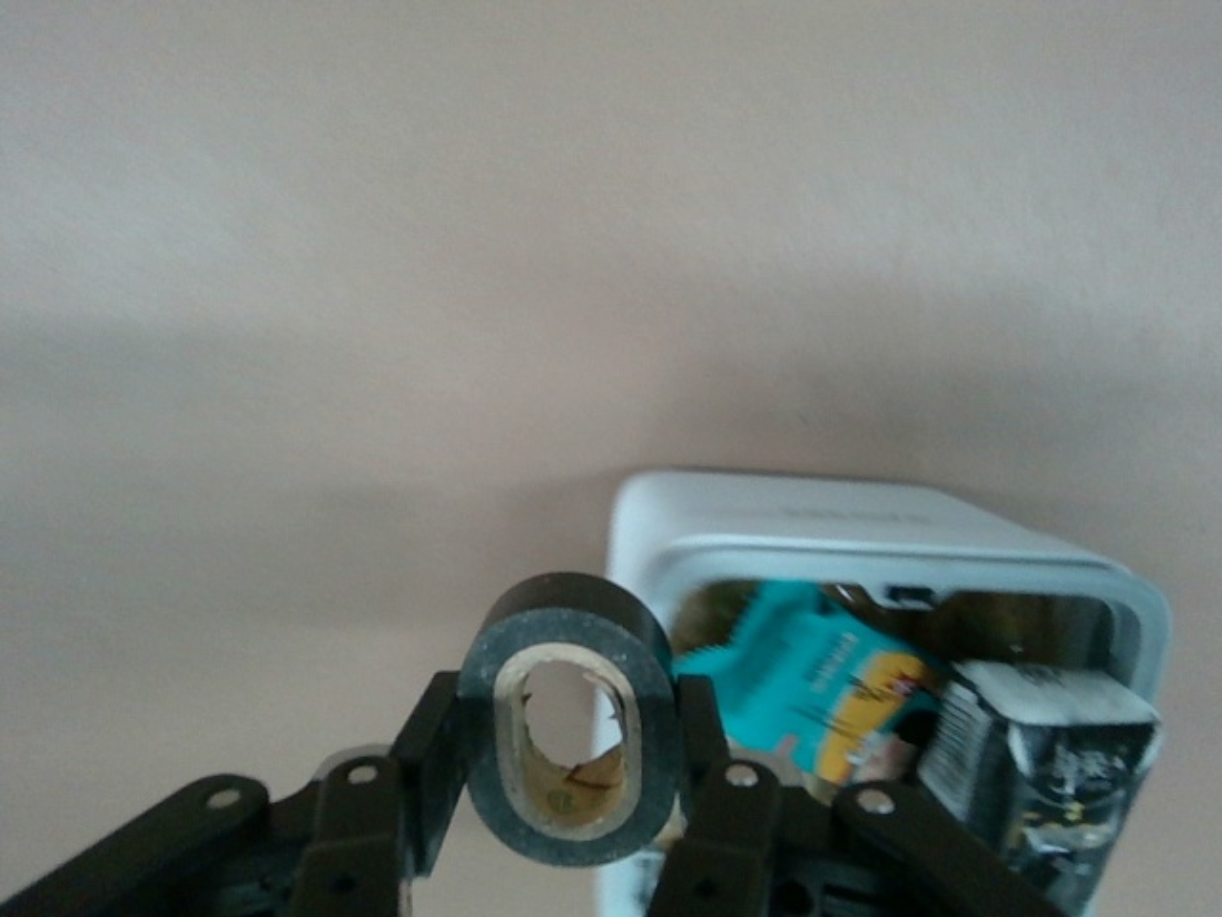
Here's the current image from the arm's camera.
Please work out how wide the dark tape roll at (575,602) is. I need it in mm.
approx. 42mm

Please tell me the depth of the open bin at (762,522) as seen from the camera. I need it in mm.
approx. 205mm

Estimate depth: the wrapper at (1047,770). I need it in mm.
approx. 183mm

